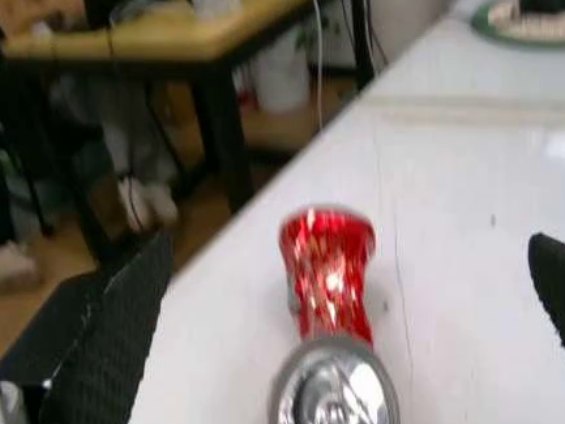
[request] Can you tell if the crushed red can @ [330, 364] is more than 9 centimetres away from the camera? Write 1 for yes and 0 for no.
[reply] 1
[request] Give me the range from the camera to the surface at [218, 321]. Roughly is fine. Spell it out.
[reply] Twenty-eight centimetres
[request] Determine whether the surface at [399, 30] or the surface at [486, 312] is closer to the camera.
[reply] The surface at [486, 312]
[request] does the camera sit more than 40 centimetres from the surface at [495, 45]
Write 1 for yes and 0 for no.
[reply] 1
